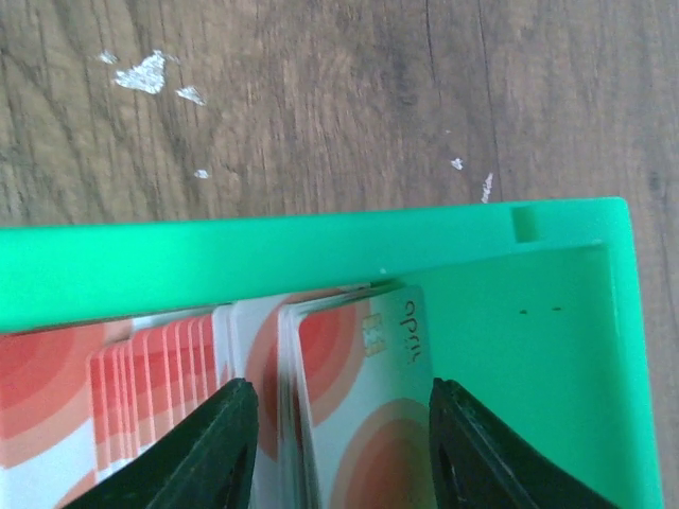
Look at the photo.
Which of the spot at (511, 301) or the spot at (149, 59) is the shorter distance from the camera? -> the spot at (511, 301)
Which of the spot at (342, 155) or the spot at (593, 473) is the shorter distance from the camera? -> the spot at (593, 473)
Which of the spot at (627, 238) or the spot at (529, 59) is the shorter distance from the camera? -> the spot at (627, 238)
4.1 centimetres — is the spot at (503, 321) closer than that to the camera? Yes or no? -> no
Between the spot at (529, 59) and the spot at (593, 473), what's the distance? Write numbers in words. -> nineteen centimetres
